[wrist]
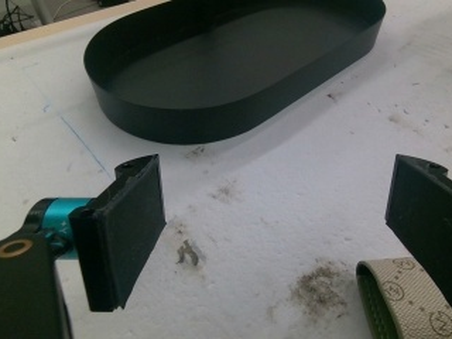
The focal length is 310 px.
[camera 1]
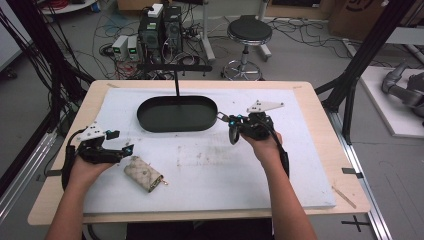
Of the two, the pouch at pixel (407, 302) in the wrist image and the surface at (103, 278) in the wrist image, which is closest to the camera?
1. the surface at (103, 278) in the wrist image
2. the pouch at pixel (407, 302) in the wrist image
1
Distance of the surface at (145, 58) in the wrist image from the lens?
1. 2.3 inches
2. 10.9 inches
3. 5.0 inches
2
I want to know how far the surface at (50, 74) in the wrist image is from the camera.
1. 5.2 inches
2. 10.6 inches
2
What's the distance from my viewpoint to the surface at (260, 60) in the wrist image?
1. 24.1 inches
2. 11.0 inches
2
